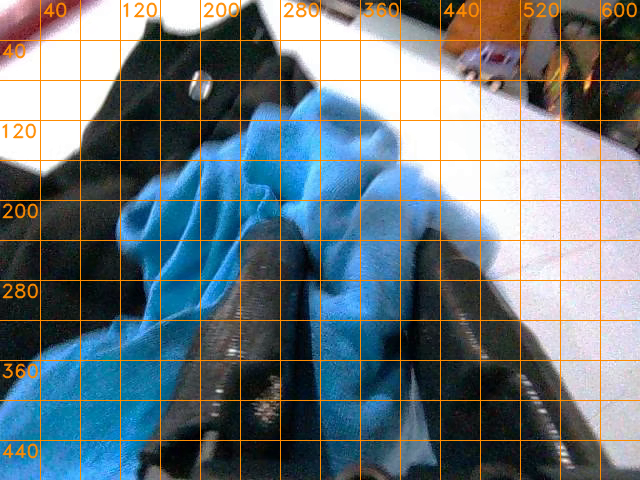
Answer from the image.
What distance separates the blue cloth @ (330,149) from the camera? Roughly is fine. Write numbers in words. Ten centimetres.
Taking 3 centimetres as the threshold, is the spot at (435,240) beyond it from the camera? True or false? True.
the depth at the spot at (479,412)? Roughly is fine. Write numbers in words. Six centimetres.
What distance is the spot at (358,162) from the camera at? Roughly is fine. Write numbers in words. Ten centimetres.
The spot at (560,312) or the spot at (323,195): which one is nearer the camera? The spot at (323,195).
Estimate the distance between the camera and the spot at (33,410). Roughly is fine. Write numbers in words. Eight centimetres.
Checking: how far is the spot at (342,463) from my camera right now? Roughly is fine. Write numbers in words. Seven centimetres.
